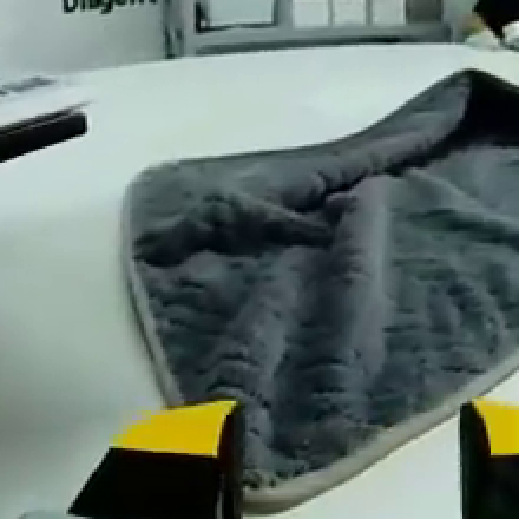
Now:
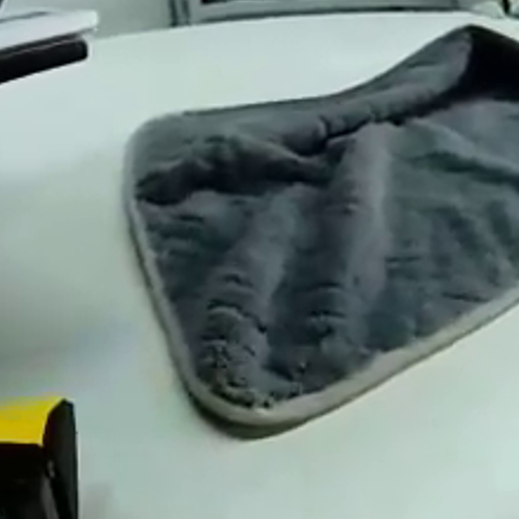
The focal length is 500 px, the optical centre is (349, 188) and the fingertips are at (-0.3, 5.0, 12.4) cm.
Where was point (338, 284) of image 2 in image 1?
[340, 360]
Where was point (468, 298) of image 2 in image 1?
[467, 370]
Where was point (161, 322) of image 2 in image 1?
[165, 398]
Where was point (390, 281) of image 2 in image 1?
[391, 354]
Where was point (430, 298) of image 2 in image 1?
[430, 372]
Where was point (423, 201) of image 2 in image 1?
[422, 265]
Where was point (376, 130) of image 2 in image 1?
[374, 184]
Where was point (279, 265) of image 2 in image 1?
[282, 338]
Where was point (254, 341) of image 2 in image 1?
[258, 420]
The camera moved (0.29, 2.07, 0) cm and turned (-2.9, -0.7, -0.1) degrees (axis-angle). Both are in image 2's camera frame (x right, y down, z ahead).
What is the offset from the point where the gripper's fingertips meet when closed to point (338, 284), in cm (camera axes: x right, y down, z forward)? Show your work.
Same point in image 1: (340, 360)
Lens distortion: too large to triangulate
Depth ~ 19.8 cm
Right of the camera = (x - centre x) * depth / focal length = (338 - 349) * 19.8 / 500 = -0.4 cm
Down from the camera = (y - centre y) * depth / focal length = (284 - 188) * 19.8 / 500 = 3.8 cm
Offset = (right, down, depth) - fingertips = (-0.4, 3.8, 19.8) - (-0.3, 5.0, 12.4) = (-0.1, -1.2, 7.4) cm
Is that point where the fingertips would close? no
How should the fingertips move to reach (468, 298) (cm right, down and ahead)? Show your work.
Same point in image 1: (467, 370)
Lens distortion: too large to triangulate
Depth ~ 20.0 cm
Right of the camera ~ 4.9 cm
Down from the camera ~ 4.6 cm
Offset = (right, down, depth) - fingertips = (4.9, 4.6, 20.0) - (-0.3, 5.0, 12.4) = (5.2, -0.4, 7.6) cm
Is that point where the fingertips would close? no
